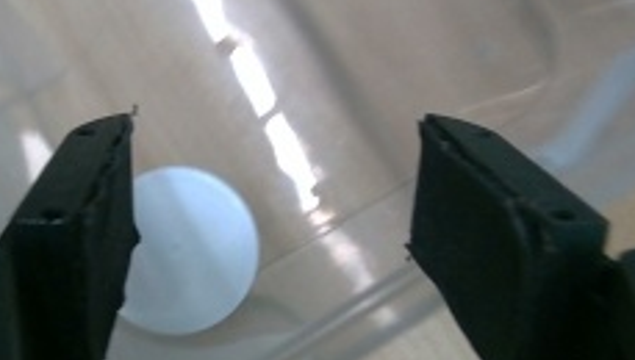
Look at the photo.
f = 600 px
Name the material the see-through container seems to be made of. Clear plastic.
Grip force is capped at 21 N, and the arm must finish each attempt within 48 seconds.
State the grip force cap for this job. 21 N.
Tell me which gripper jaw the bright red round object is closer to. The left jaw, but it's white, not red.
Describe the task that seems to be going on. The gripper seems to be reaching toward a flat round object in or near a clear container, perhaps to pick it up.
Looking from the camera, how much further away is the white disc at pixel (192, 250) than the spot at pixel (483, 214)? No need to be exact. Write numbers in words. one hundred fifteen millimetres
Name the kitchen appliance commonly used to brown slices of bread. A toaster.
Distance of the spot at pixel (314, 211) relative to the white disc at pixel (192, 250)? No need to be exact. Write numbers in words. forty-three millimetres
